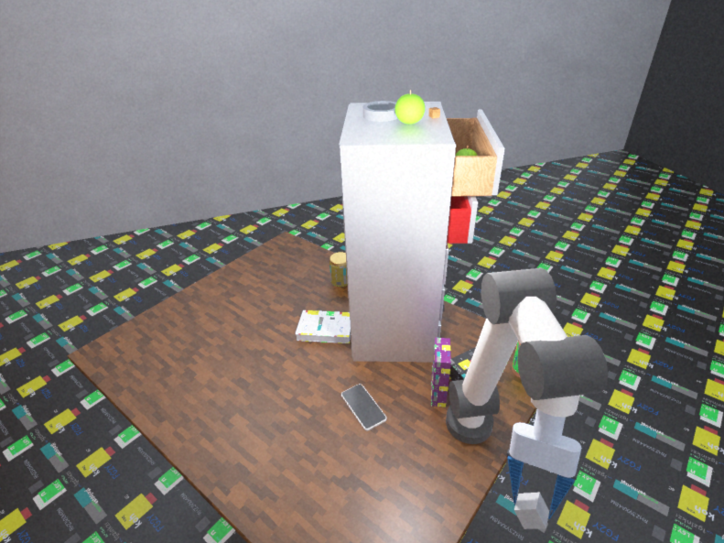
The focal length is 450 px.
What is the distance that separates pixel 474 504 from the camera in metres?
1.036

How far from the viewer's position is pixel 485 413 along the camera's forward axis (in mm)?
1110

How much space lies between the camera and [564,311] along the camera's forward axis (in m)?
2.679

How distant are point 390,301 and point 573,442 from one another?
0.607m

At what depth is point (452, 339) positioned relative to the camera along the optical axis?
4.826 feet

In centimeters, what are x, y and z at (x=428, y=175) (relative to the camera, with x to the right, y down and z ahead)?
(15.4, -22.2, 103.1)

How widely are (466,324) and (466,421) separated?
43.6 centimetres

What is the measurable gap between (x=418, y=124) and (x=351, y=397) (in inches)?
30.08

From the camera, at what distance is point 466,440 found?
1.152 meters

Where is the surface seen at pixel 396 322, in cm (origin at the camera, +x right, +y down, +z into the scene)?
(10.1, 15.0, 130.3)

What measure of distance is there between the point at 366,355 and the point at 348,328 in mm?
136

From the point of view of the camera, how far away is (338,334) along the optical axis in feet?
4.802

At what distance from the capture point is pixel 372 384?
133.0cm

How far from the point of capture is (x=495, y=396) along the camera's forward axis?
109.9 centimetres

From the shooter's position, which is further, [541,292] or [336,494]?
[336,494]

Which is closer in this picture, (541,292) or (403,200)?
(541,292)
